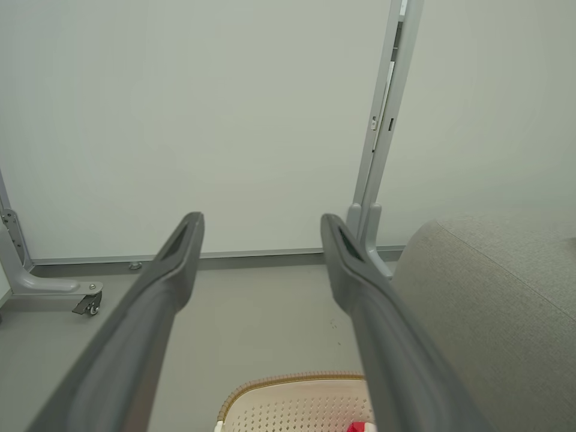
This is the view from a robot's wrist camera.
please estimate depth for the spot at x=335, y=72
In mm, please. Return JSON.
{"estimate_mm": 747}
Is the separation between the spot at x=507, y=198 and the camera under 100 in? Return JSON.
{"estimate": true}
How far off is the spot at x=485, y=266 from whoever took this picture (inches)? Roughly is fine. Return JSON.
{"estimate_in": 21}
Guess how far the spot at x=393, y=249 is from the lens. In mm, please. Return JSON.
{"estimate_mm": 1057}
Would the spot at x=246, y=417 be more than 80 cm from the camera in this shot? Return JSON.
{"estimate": false}
